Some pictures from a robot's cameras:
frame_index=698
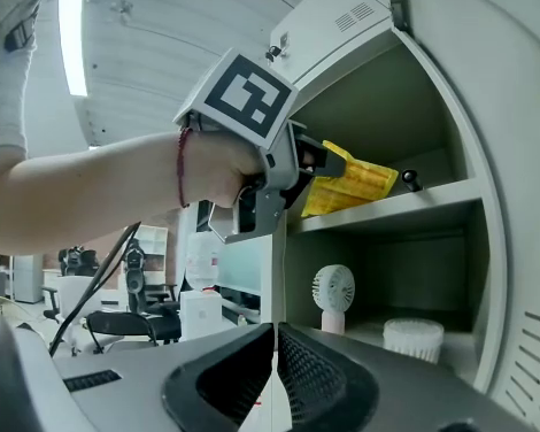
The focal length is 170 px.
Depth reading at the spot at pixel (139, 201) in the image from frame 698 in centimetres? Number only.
11.5
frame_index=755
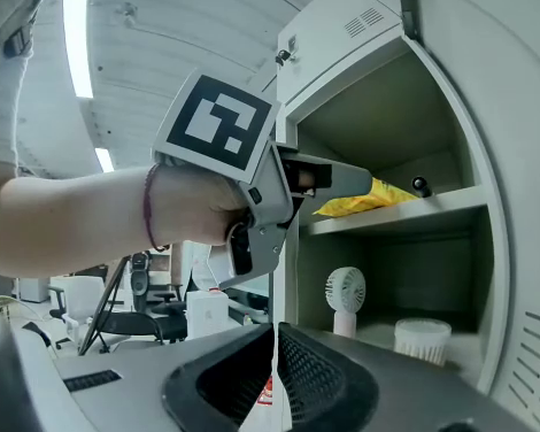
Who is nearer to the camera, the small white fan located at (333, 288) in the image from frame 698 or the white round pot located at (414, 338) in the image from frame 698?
white round pot
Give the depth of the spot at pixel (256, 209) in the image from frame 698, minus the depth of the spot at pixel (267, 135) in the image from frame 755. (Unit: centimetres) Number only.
5.5
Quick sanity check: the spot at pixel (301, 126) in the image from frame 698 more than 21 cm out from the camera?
No.
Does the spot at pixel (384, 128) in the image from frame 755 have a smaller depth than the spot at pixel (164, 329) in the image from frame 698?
Yes.
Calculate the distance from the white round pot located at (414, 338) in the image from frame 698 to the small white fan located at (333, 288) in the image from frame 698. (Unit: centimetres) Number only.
10.1
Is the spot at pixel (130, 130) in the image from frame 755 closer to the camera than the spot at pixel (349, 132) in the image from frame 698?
No.
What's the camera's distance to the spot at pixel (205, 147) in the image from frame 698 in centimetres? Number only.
12.5
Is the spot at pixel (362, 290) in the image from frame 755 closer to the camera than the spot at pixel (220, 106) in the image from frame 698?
No.
